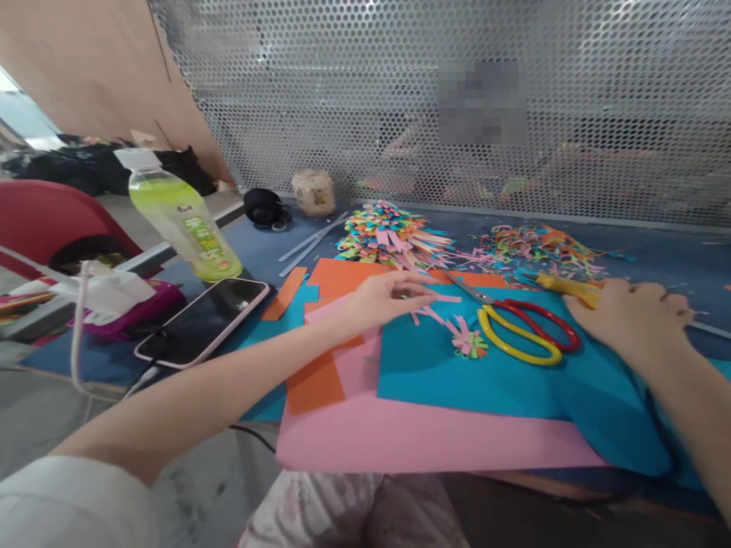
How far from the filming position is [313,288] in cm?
34.8

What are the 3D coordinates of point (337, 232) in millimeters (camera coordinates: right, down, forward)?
(-58, -115, 498)

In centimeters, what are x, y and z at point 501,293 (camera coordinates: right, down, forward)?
(19.8, 3.7, 34.9)

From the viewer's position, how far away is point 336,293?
1.119ft

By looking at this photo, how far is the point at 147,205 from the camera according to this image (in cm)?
25.3

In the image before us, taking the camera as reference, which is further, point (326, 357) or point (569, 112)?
point (569, 112)

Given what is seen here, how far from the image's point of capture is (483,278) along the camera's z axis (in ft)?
1.242

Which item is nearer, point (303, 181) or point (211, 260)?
point (211, 260)

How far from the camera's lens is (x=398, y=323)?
0.298m

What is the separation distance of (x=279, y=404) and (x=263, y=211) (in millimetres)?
443

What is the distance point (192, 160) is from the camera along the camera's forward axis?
7.735 feet

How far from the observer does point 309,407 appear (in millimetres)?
216

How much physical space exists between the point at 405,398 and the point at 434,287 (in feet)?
0.639

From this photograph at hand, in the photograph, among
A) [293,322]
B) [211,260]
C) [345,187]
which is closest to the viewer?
[293,322]

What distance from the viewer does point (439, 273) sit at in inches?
15.09

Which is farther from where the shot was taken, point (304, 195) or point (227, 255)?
point (304, 195)

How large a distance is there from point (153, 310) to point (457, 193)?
2.210ft

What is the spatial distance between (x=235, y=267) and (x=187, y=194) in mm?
143

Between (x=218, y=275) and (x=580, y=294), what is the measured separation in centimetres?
51.8

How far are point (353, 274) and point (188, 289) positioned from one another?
24.9cm

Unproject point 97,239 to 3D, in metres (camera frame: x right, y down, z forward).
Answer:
(-0.987, -0.165, 0.870)

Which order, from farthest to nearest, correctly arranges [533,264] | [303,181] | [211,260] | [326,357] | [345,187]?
[345,187], [303,181], [533,264], [211,260], [326,357]

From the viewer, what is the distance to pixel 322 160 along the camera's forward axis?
608mm
